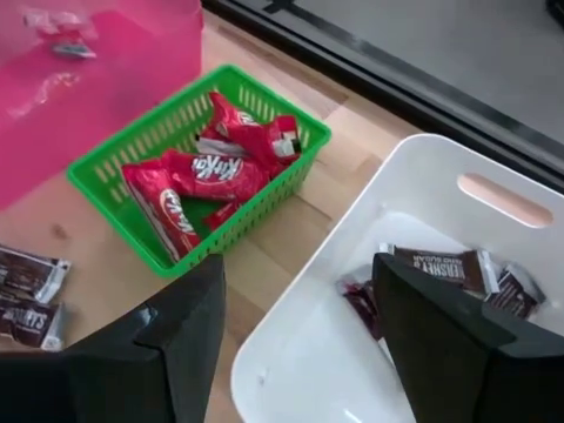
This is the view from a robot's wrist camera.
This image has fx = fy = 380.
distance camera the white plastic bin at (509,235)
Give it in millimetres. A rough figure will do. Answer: ~252 mm
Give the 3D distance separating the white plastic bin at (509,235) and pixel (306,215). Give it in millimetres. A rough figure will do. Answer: ~139 mm
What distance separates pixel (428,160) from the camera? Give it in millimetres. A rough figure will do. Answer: ~247 mm
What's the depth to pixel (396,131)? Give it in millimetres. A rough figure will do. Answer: ~346 mm
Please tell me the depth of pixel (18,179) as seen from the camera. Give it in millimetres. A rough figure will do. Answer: ~291 mm
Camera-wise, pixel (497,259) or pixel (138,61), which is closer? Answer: Pixel (497,259)
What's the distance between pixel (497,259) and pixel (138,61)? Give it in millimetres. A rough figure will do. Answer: ~315 mm
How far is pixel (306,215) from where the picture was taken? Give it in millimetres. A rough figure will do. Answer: ~300 mm
